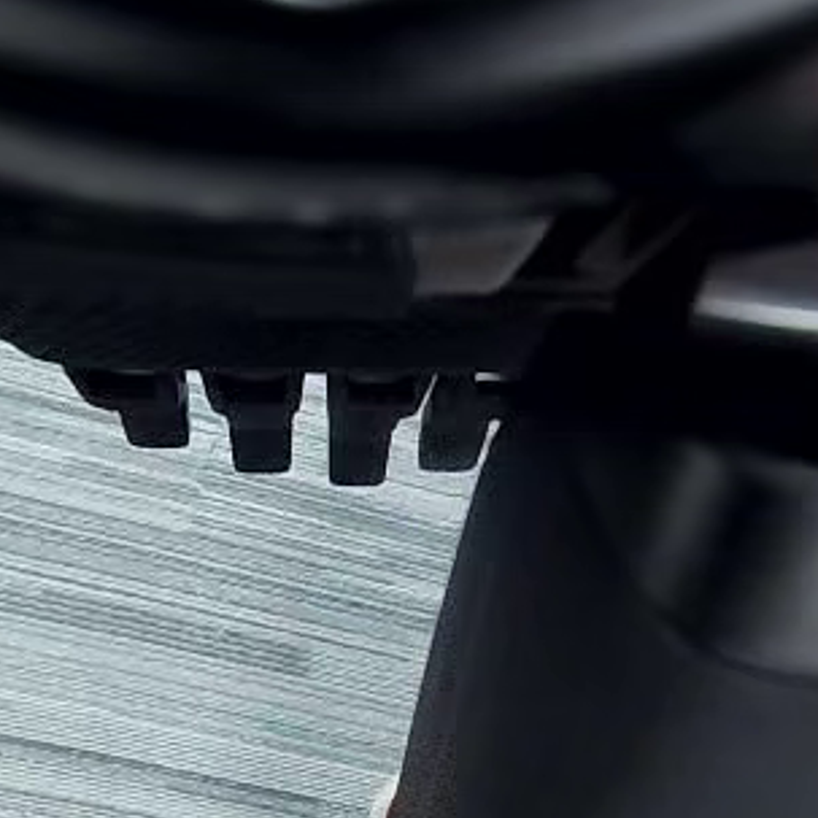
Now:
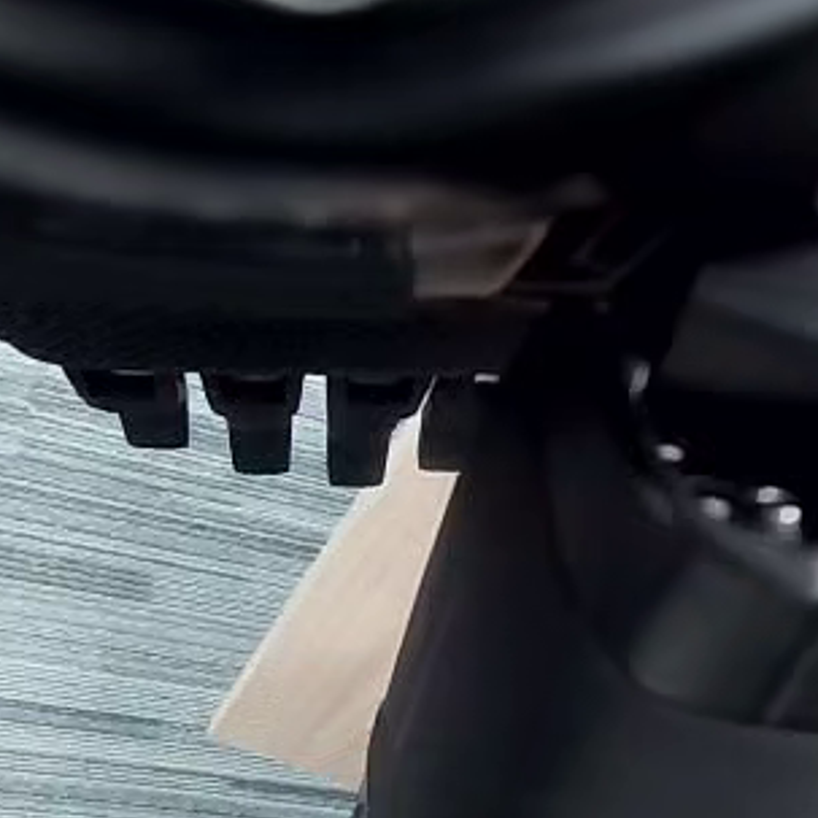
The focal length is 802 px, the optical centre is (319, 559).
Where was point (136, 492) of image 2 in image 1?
[296, 569]
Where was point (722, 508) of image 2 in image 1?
on the gripper
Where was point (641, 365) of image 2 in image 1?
on the gripper
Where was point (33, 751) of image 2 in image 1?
out of view
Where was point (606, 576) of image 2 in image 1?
on the gripper
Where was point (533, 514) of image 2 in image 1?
on the gripper
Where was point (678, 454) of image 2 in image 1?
on the gripper
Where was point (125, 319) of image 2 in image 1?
on the gripper
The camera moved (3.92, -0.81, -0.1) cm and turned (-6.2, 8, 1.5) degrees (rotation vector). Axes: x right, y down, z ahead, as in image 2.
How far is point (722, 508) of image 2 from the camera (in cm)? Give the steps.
In image 1: it moves with the camera, so can't triangulate
Depth by eye ≈ 4.3 cm
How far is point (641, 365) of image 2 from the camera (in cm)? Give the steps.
In image 1: it moves with the camera, so can't triangulate
Depth by eye ≈ 5.1 cm
